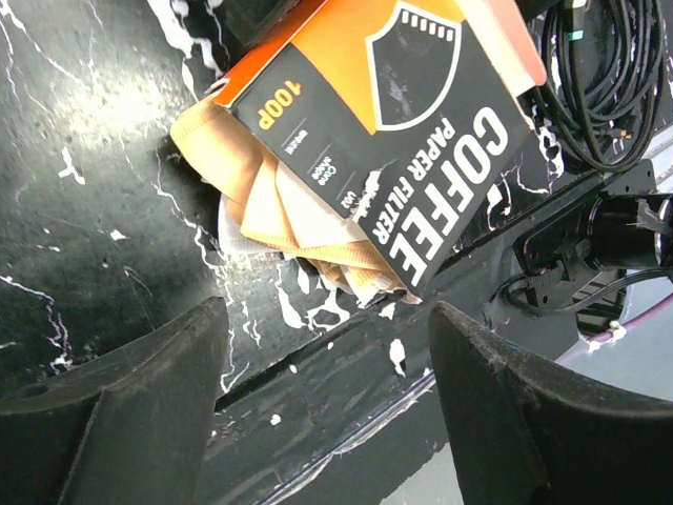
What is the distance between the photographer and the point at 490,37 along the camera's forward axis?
24.7 cm

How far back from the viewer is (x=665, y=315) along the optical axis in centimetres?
48.0

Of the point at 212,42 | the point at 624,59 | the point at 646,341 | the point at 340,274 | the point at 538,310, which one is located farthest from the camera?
the point at 646,341

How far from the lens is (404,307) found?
30.2cm

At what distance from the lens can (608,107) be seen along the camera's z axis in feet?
1.322

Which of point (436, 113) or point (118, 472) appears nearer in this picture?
point (118, 472)

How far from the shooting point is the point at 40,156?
0.630ft

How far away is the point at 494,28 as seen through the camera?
0.816 ft

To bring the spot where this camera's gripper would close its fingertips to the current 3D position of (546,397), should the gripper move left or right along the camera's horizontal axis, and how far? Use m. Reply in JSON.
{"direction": "right", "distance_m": 0.037}

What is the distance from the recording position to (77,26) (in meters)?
0.196

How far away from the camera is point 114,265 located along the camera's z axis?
20.9cm

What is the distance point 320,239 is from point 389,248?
0.034 m

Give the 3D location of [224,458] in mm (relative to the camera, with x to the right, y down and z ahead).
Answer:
(-61, 111, 244)

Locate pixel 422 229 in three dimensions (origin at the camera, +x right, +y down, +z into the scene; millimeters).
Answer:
(43, -11, 228)

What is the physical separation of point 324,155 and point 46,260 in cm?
12.9

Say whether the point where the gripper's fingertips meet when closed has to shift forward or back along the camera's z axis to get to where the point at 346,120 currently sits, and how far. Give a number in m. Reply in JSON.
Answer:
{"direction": "forward", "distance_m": 0.055}

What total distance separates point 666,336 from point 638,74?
275mm

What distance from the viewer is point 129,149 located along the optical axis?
0.688 ft

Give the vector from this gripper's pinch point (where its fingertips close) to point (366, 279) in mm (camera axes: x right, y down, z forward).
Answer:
(19, -5, 85)

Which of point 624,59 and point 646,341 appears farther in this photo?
point 646,341

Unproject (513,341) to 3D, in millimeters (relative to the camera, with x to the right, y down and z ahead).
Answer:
(139, 70, 356)

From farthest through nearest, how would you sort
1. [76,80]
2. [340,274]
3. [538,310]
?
[538,310]
[340,274]
[76,80]

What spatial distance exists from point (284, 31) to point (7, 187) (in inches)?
5.27

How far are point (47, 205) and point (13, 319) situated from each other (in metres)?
0.050

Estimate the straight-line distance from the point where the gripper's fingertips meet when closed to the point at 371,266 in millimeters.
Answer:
80

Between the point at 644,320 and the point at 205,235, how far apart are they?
445 millimetres
